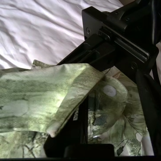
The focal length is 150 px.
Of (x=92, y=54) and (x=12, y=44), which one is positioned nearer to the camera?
(x=92, y=54)

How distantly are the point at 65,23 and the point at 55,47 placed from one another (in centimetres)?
9.8

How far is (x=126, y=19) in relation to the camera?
14.5 cm

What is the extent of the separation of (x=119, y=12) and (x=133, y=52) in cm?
4.7

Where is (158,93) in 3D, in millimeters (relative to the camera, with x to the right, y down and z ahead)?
(54, 9, 94)

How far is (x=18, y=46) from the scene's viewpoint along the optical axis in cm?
39.5

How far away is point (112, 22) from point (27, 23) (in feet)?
1.150

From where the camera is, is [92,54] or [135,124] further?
[135,124]

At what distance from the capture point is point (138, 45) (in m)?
0.137

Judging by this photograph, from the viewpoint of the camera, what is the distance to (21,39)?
405 millimetres

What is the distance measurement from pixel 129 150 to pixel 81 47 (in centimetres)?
26.8

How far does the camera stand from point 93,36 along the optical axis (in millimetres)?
160

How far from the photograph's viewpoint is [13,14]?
44.4cm

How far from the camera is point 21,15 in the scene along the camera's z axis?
0.446 meters

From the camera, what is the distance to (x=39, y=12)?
46.1cm

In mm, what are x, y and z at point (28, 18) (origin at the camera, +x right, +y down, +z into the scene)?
(-150, -180, 444)

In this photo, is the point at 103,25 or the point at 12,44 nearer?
the point at 103,25

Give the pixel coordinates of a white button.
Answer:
(109, 90)
